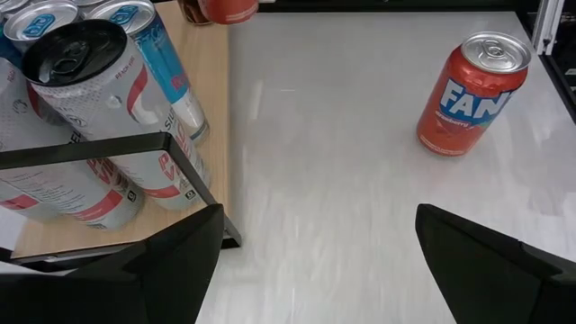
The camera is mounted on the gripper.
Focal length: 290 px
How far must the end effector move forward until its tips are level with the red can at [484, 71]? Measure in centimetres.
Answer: 16 centimetres.
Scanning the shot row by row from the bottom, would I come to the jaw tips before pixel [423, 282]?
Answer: No.
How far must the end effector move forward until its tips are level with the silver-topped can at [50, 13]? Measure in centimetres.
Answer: 15 centimetres.
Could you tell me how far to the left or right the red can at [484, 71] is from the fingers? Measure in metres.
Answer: 0.15 metres right.
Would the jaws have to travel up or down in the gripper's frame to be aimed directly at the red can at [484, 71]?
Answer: Up.
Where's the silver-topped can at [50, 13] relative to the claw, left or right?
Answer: Left.
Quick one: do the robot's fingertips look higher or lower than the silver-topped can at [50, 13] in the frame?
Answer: Lower.
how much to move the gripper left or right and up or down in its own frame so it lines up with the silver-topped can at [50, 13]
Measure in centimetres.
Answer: 19 centimetres left and 9 centimetres up.
